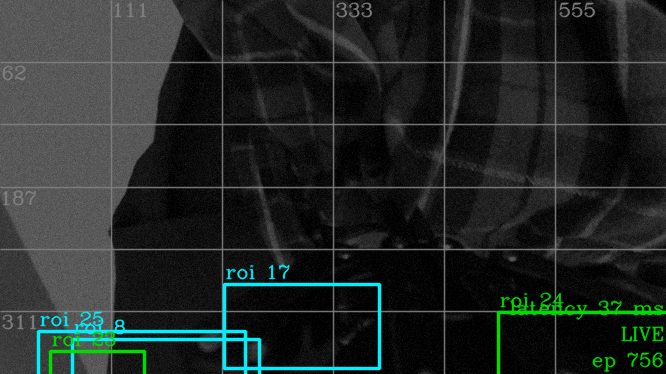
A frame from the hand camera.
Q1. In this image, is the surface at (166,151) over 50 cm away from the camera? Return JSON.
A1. {"answer": false}

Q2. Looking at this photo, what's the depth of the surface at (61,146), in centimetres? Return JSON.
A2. {"answer_cm": 29.2}

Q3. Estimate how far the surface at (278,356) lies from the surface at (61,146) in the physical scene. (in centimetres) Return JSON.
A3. {"answer_cm": 29.2}

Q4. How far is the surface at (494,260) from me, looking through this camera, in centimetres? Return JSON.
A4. {"answer_cm": 11.9}

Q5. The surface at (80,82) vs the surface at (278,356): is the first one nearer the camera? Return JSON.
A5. {"answer": false}

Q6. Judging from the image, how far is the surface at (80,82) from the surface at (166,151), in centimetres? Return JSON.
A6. {"answer_cm": 8.9}

